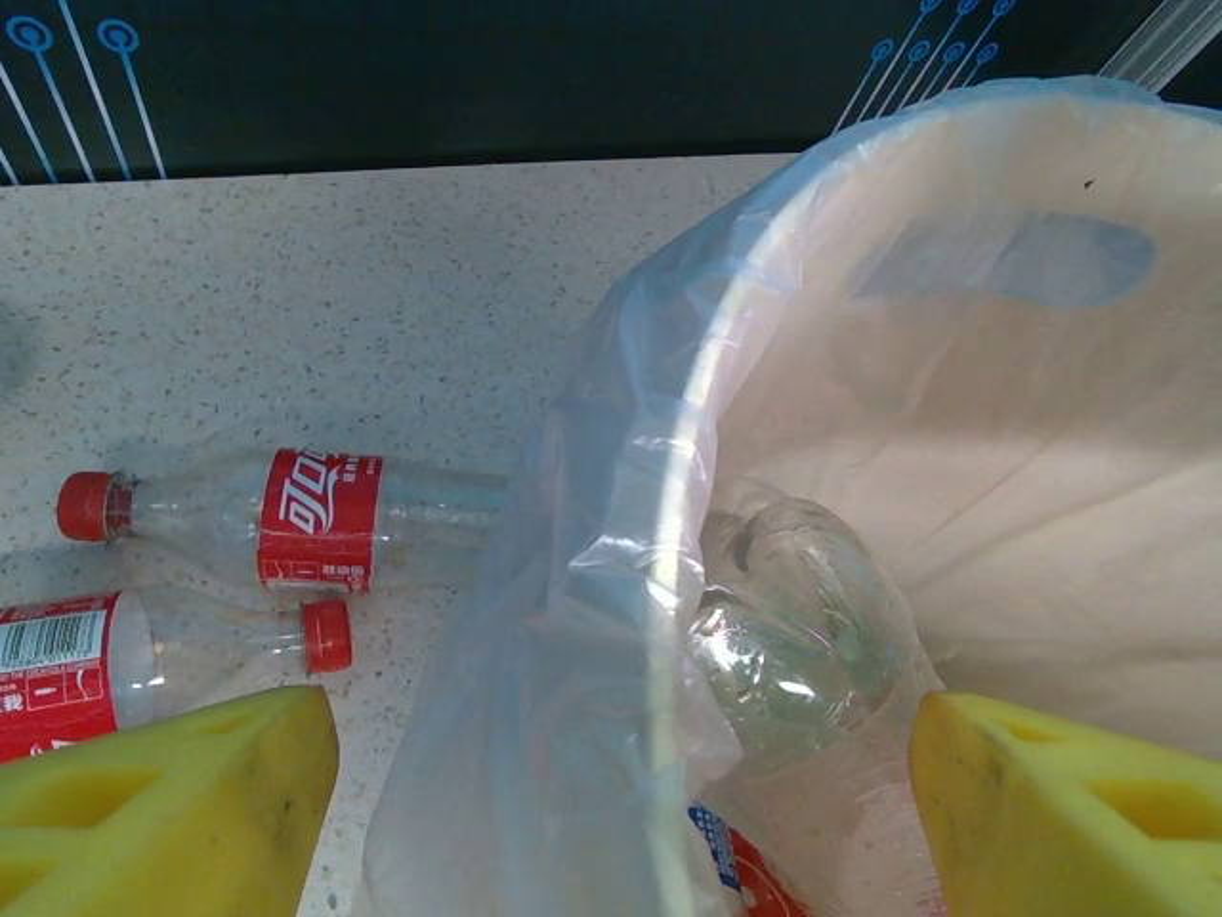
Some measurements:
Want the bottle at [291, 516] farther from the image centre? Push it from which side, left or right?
right
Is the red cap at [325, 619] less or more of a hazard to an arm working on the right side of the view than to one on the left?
less
